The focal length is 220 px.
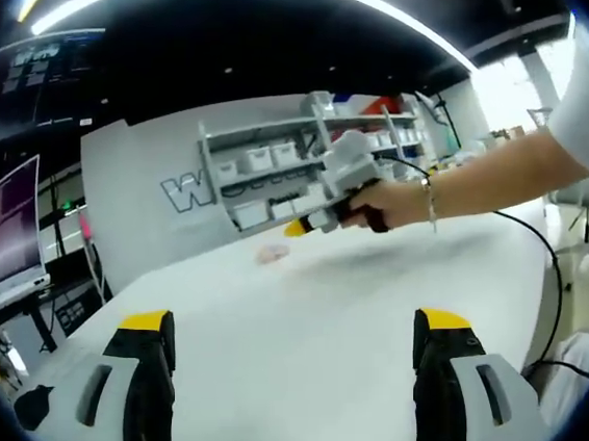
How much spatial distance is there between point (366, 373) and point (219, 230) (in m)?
1.629

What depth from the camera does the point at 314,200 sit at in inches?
122.91

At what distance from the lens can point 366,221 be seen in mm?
332

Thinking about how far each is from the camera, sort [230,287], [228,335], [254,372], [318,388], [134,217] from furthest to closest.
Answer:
1. [134,217]
2. [230,287]
3. [228,335]
4. [254,372]
5. [318,388]

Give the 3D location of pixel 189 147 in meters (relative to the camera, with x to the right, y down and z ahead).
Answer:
(-1.548, -1.084, 2.911)

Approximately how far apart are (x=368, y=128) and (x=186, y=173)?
3409 mm

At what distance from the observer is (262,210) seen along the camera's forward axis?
299.3 centimetres

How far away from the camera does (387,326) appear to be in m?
0.166

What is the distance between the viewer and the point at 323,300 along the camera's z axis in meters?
0.258

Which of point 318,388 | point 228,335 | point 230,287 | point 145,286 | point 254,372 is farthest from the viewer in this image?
point 145,286

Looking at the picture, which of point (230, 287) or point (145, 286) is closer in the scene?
point (230, 287)

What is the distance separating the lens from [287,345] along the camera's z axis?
183 millimetres

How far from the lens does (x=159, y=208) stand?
2.671m

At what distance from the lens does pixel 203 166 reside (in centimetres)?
301.1

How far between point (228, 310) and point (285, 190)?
128.36 inches

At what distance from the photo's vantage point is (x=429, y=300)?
17.6cm

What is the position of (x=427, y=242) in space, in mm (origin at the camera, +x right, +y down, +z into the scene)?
(218, 37, 318)

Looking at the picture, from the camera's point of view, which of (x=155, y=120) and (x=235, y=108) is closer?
(x=155, y=120)

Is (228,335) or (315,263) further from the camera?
(315,263)

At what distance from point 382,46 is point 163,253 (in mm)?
4836

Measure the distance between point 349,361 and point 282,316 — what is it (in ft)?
0.388

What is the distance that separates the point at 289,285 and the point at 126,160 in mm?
3282

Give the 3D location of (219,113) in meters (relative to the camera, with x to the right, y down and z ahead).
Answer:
(-1.184, -1.673, 3.069)
